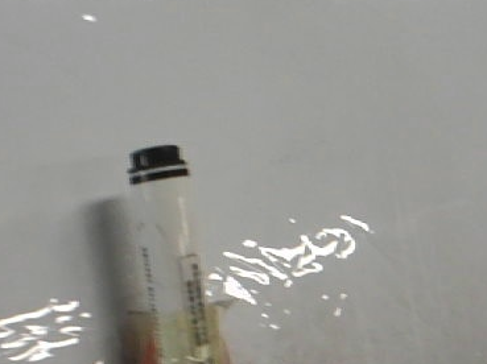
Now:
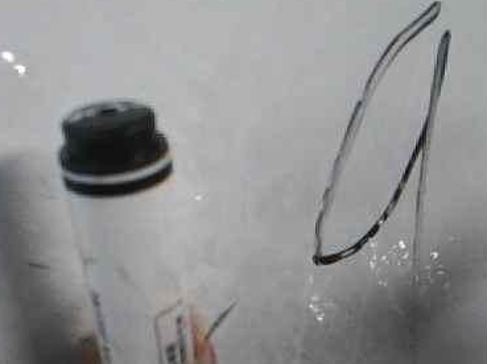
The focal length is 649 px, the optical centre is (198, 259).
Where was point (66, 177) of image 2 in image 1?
moved
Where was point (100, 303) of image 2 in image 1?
moved
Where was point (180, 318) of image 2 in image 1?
moved
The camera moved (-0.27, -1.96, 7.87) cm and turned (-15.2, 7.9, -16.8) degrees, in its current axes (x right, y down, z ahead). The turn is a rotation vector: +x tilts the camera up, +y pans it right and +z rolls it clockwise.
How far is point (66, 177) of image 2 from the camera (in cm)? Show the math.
Same point in image 1: it moved, so can't triangulate
Depth ≈ 8.9 cm
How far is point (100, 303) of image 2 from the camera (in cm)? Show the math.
Same point in image 1: it moved, so can't triangulate
Depth ≈ 9.9 cm
